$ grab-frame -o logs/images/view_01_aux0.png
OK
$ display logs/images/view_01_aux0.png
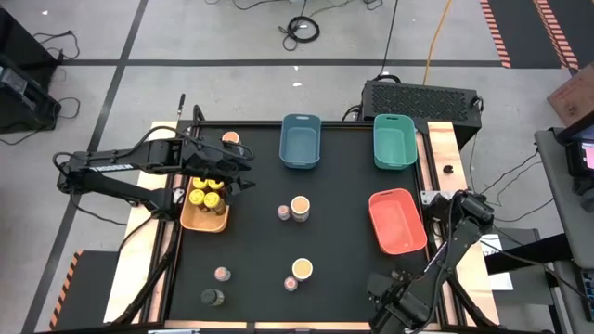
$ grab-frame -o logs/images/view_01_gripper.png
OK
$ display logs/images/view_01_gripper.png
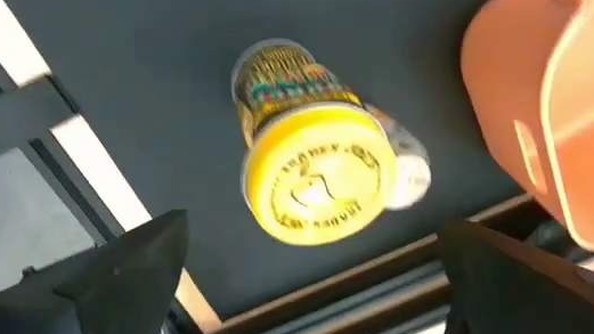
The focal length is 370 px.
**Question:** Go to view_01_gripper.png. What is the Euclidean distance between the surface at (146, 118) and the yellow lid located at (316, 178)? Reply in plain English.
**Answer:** 123 mm

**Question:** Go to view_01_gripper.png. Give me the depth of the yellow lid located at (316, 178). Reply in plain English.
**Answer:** 116 mm, roughly.

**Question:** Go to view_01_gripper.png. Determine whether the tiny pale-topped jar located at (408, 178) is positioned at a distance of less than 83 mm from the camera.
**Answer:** Nope

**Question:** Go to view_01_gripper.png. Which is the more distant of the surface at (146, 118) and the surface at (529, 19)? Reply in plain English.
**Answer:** That's the surface at (146, 118).

